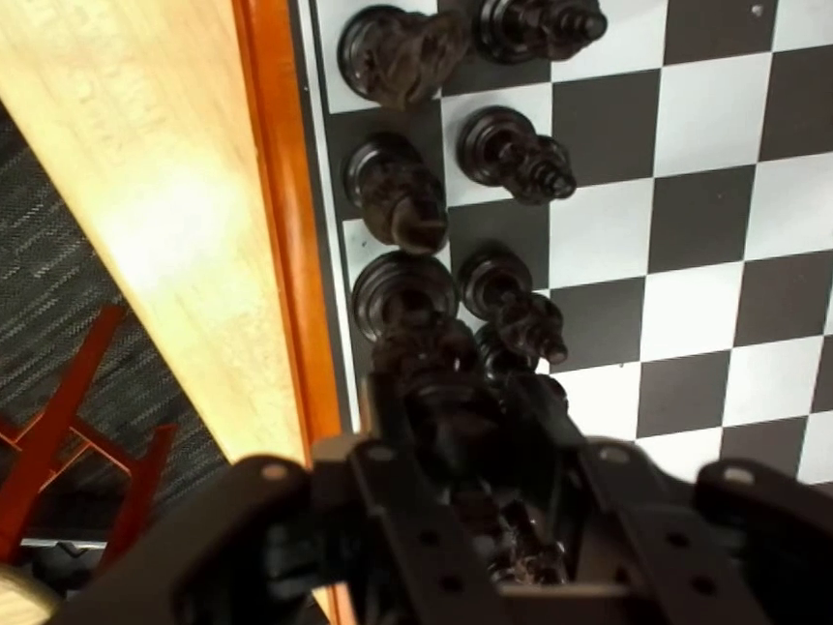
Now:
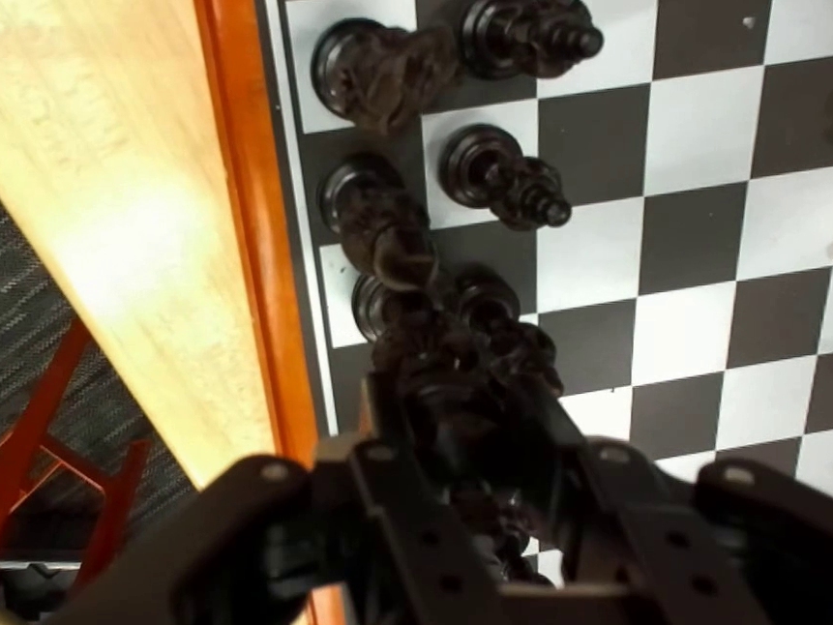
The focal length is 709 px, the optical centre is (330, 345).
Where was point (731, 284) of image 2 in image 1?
[739, 265]
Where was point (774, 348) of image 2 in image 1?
[781, 328]
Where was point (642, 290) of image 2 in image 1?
[652, 269]
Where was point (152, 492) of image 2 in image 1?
[176, 477]
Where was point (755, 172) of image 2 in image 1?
[763, 156]
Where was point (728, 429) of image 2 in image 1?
[735, 406]
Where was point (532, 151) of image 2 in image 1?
[545, 131]
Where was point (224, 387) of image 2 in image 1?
[251, 355]
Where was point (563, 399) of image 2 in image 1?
[573, 374]
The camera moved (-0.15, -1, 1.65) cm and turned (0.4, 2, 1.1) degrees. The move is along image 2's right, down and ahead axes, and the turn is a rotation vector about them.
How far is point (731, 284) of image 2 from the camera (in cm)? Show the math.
Match in image 1: (739, 265)
Lens distortion: small
Corrected for the turn = (739, 265) rotated by (-0.4, -2, -1.1) degrees = (705, 264)
Shift in x = 705 - 731 = -26 px
Pixels from centre = 705 - 330 = 375 px
Depth = (focal length * move right - pixels from centre * move ahead) / shift = (709 * (-0.15) - 375 * 1.65) / (-26) = (-106.35 - 618.75) / (-26) = -725.1 / (-26) = 27.9 cm
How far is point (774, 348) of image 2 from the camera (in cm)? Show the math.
Match in image 1: (781, 328)
Lens distortion: small
Corrected for the turn = (781, 328) rotated by (-0.4, -2, -1.1) degrees = (747, 325)
Shift in x = 747 - 774 = -27 px
Pixels from centre = 747 - 330 = 417 px
Depth = (focal length * move right - pixels from centre * move ahead) / shift = (709 * (-0.15) - 417 * 1.65) / (-27) = (-106.35 - 688.05) / (-27) = -794.4 / (-27) = 29.4 cm
